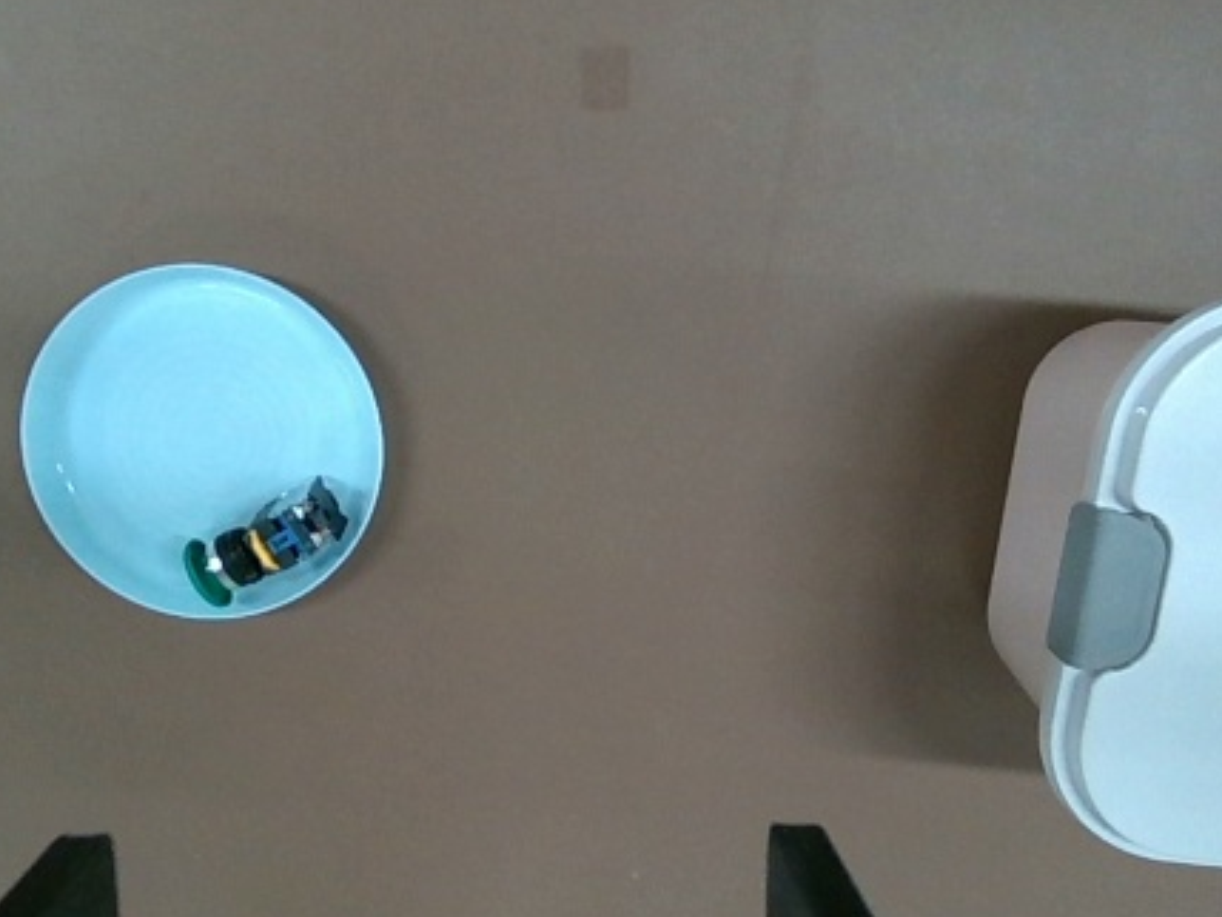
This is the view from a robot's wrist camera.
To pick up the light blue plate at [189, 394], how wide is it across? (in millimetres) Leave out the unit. 185
